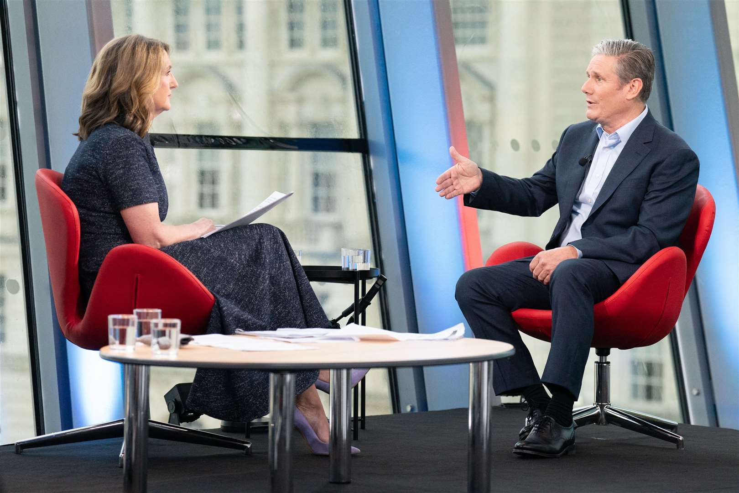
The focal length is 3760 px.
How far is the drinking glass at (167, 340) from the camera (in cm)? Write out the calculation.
Edges: (165, 318), (165, 357)
Physical size ≈ 8.8 cm
Apparent size = 357 - 318 = 39 px
Depth = focal length × physical size / apparent size = 3760 × 8.8 / 39 = 848.4 cm
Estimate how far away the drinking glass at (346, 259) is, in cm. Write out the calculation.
Edges: (346, 248), (346, 270)
Physical size ≈ 6.0 cm
Apparent size = 270 - 248 = 22 px
Depth = focal length × physical size / apparent size = 3760 × 6.0 / 22 = 1025.5 cm
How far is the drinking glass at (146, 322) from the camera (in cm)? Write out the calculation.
Edges: (147, 308), (147, 335)
Physical size ≈ 6.3 cm
Apparent size = 335 - 308 = 27 px
Depth = focal length × physical size / apparent size = 3760 × 6.3 / 27 = 877.3 cm
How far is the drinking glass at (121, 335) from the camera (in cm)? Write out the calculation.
Edges: (121, 314), (121, 351)
Physical size ≈ 8.3 cm
Apparent size = 351 - 314 = 37 px
Depth = focal length × physical size / apparent size = 3760 × 8.3 / 37 = 843.5 cm
